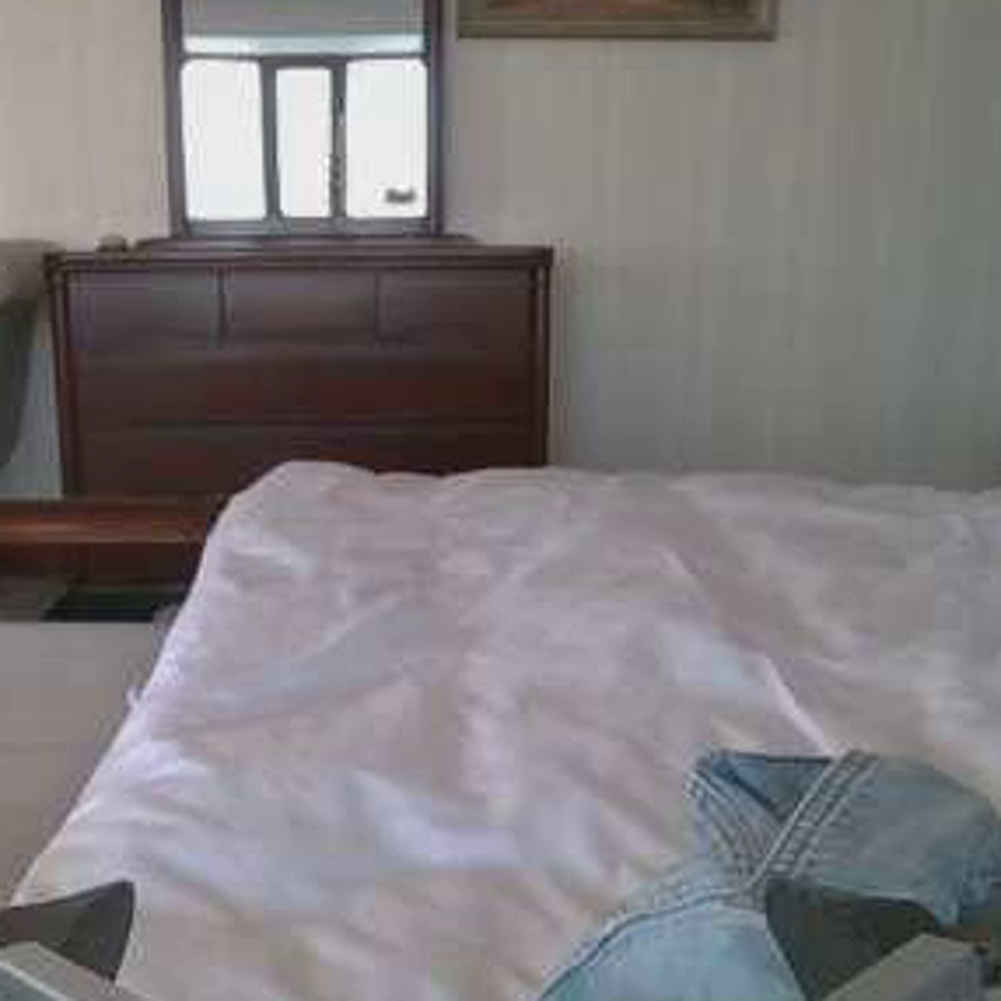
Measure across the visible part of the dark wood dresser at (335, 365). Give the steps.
Physical span ~ 113.6 cm
Edge pixels: (59, 371), (549, 362)
Apparent span = sqrt((549 - 59)**2 + (371 - 362)**2) = 490 px
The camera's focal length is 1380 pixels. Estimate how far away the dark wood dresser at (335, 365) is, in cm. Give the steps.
Distance from the camera = focal length * physical span / apparent span = 1380 * 113.6 / 490 = 319.9 cm
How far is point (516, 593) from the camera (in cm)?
121.2
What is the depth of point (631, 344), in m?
3.685
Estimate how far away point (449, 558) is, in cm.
136.2
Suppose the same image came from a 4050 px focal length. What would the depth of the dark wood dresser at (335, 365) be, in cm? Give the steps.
Distance from the camera = focal length * physical span / apparent span = 4050 * 113.6 / 490 = 938.9 cm
